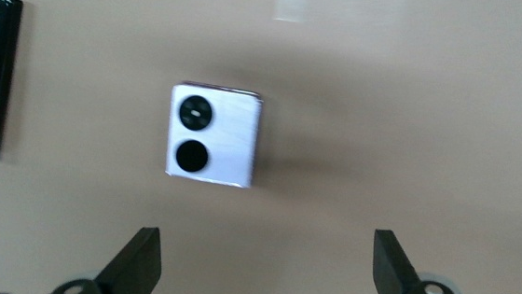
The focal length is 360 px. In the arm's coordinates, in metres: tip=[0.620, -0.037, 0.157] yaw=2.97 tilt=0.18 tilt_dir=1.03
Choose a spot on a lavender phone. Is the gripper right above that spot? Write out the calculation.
Lavender phone: at (214, 135)
Spot straight below the gripper: (290, 124)
Error right in the picture ≈ -0.065 m
Error up in the picture ≈ -0.004 m
Picture right, in the arm's axes = (cos(yaw), sin(yaw)) = (cos(2.97), sin(2.97)) = (-0.985, 0.171)
Picture up, in the arm's axes = (-sin(yaw), cos(yaw)) = (-0.171, -0.985)
Move = error right × picture right + error up × picture up = -0.065 × (-0.985, 0.171) + (-0.004) × (-0.171, -0.985) = (0.065, -0.007) m
New position = tip + move = (0.620, -0.037) + (0.065, -0.007) = (0.685, -0.044) m
Distance to move = √(0.065² + (-0.007)²) = 0.065 m
Lined up (within 0.02 m)? 0.065 ≥ 0.02, so no
